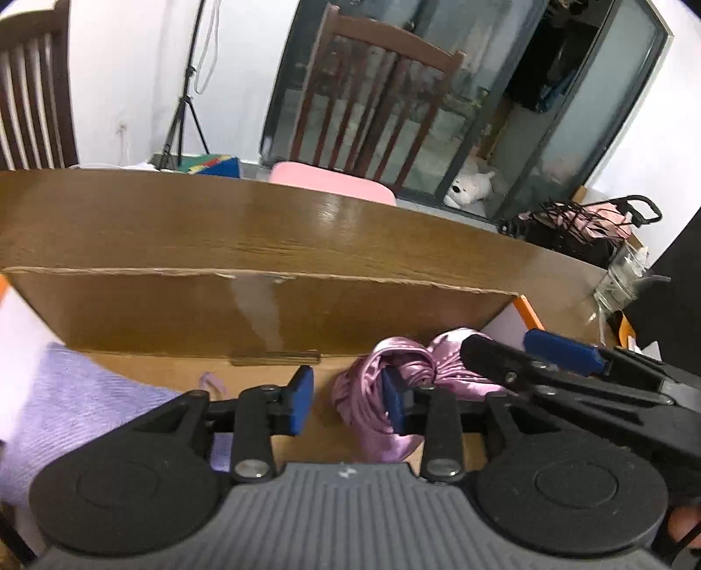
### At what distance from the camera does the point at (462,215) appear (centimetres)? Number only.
217.9

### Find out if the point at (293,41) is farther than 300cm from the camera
nope

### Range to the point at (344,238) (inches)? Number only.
12.0

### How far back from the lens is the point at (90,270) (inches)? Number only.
4.6

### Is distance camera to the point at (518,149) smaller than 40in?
nope

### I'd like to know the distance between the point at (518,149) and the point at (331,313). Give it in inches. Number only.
101.0

